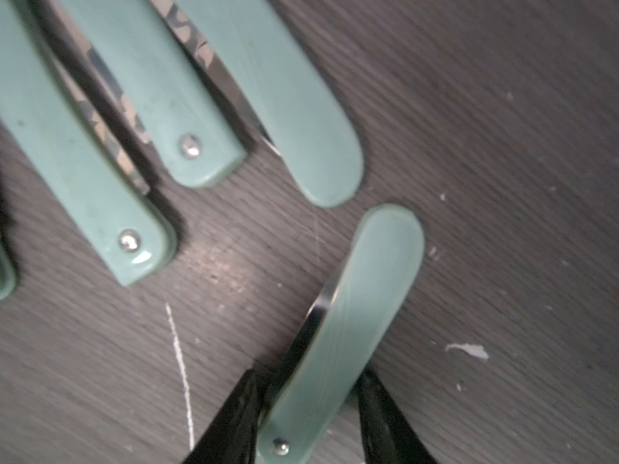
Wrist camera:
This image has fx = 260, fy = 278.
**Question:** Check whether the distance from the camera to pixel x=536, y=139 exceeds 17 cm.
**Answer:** no

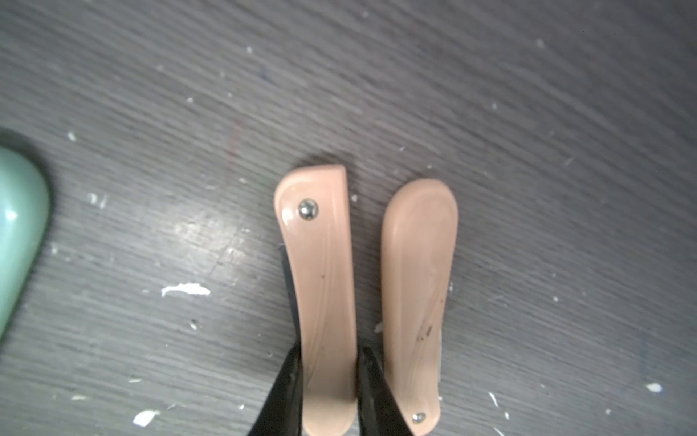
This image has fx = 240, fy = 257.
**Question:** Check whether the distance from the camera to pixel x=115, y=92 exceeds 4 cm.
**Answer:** yes

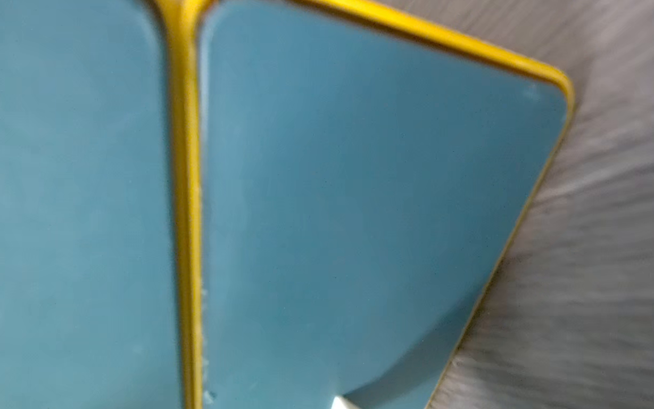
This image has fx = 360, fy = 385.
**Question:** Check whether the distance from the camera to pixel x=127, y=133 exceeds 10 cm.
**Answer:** no

